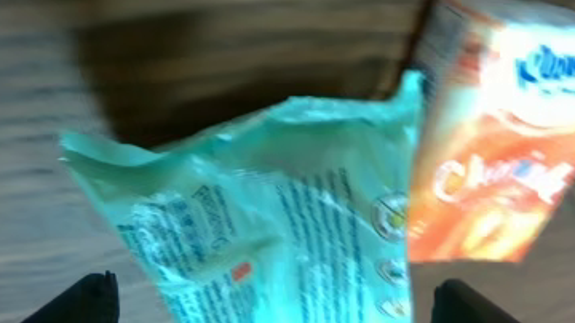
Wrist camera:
> gripper axis vs the small packet located at x=529, y=66: inside 2 inches?
A) Yes
B) No
B
